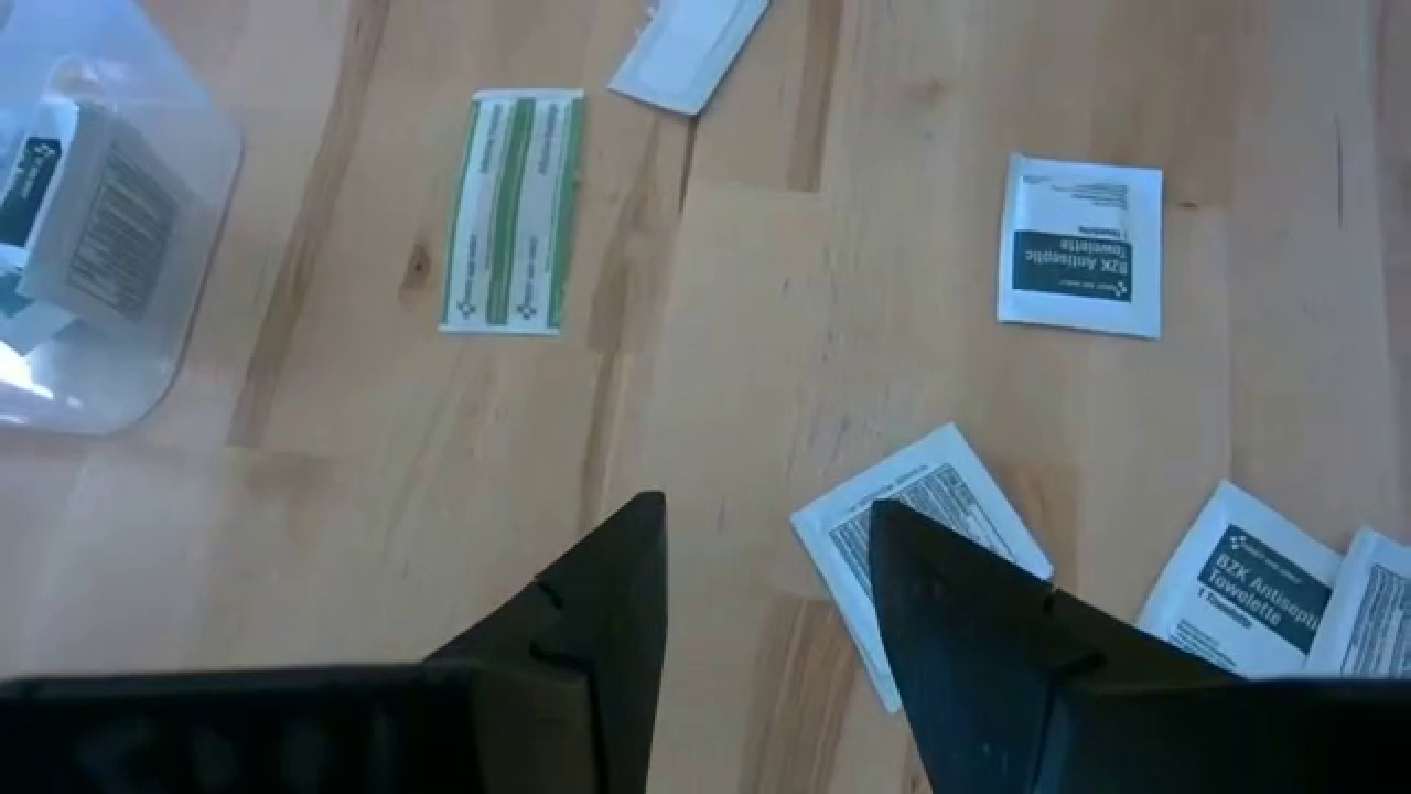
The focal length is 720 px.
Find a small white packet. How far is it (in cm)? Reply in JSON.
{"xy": [1081, 232], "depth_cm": 22.5}
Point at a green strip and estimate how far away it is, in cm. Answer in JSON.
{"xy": [576, 113], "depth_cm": 24.6}
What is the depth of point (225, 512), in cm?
21.8
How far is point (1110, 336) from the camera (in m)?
0.218
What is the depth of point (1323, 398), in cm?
21.0
